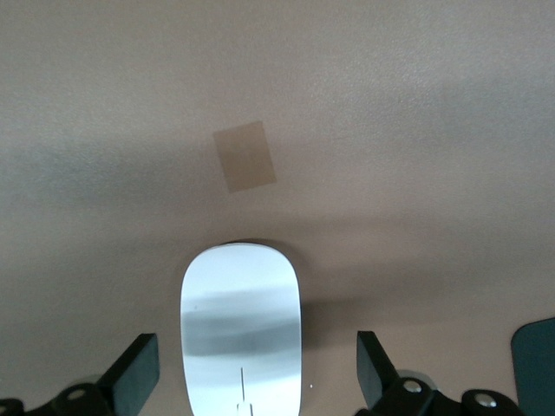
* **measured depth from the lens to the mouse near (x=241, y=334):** 16 centimetres
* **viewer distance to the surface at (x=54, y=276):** 17 centimetres
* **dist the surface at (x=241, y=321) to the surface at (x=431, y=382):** 12 centimetres
